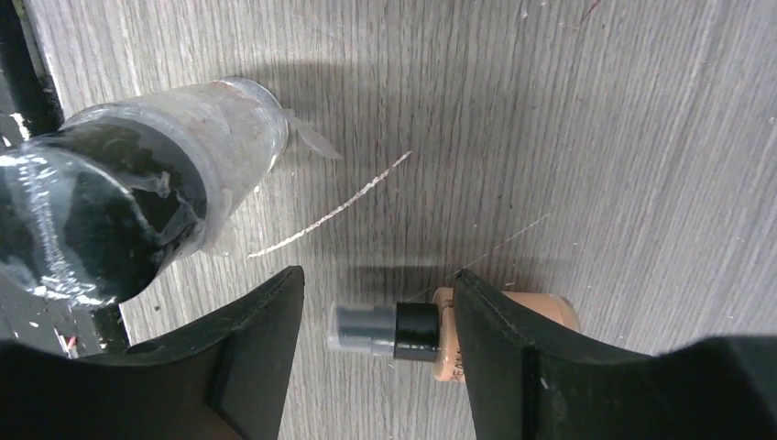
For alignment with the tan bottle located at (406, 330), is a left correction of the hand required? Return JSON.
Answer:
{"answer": false}
